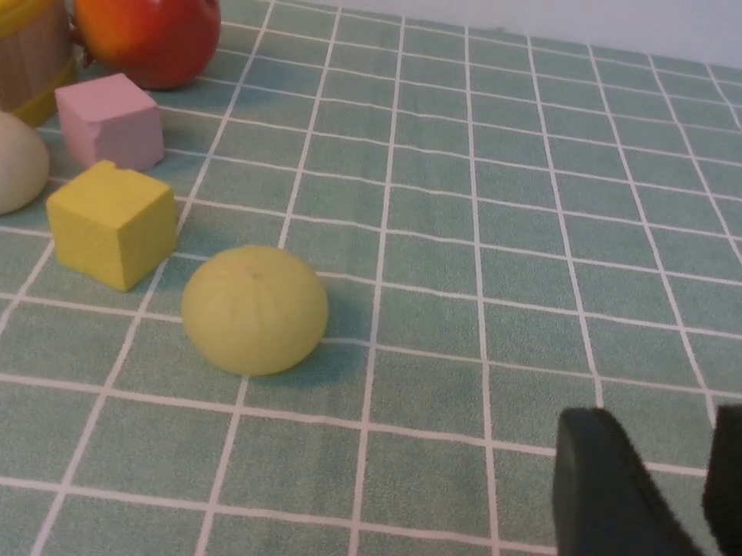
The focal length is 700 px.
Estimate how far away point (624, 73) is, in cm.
52.4
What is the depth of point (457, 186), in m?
0.39
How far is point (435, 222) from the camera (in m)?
0.36
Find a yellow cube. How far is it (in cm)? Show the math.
Pixel: (113, 207)
Edge pixels: (50, 196), (172, 250)
Apparent size = sqrt((172 - 50)**2 + (250 - 196)**2) = 133 px
Physical size ~ 5.4 cm
Distance from the camera = focal length * physical size / apparent size = 700 * 5.4 / 133 = 28.4 cm
